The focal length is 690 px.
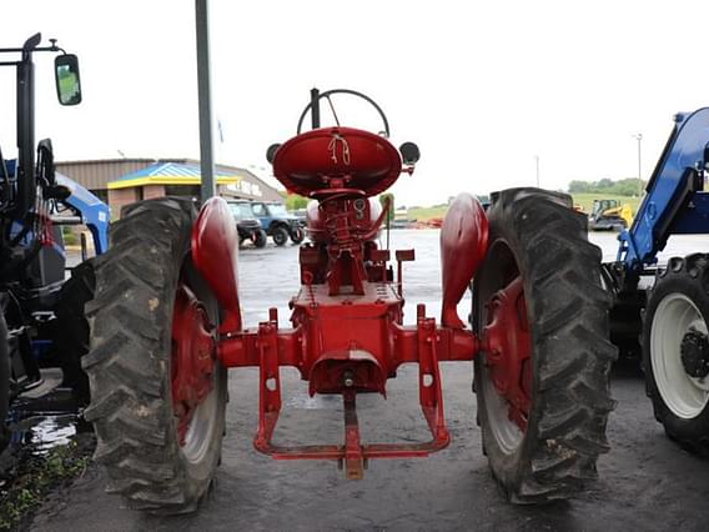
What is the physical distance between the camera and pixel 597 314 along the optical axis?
2.72 meters

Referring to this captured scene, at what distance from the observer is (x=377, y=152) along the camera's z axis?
3482 mm

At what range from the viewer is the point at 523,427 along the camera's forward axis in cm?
334

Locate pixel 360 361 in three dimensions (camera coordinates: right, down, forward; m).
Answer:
(0.02, 0.41, 2.93)

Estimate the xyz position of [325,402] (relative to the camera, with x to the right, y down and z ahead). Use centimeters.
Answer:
(-22, 104, 525)

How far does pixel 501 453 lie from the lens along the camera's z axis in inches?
130

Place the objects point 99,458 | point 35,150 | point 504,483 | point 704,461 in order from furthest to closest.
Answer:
point 35,150, point 704,461, point 504,483, point 99,458

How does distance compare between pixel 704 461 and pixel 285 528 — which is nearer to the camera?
pixel 285 528

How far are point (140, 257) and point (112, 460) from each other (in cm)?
79

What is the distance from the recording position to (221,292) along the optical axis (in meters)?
3.15

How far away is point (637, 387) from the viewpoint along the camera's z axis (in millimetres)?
5507

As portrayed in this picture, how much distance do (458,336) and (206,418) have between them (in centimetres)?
133

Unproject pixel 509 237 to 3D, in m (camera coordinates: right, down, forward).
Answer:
(0.68, -0.12, 3.00)

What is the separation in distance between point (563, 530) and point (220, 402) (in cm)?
179

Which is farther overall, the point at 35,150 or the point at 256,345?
the point at 35,150

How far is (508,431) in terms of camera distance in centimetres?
345

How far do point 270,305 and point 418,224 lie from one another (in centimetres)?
3803

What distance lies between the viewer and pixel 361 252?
380 centimetres

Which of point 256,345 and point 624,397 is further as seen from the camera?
point 624,397

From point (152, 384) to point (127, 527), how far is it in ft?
3.28

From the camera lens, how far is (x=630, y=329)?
5.85 m

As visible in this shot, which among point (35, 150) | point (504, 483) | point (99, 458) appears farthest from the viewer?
point (35, 150)

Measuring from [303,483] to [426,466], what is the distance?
0.71 metres
